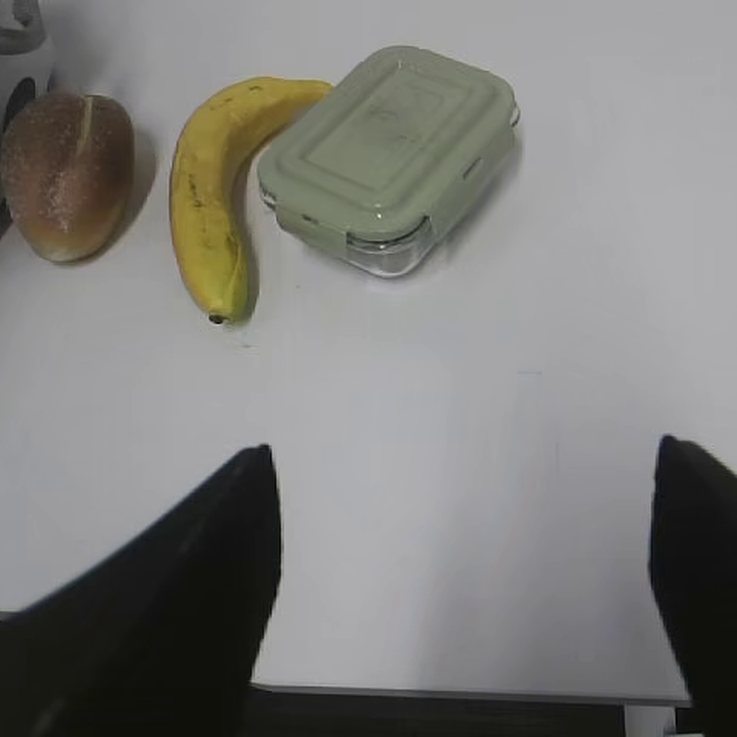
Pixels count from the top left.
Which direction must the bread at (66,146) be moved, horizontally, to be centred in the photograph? Right.
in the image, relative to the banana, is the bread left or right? Left.
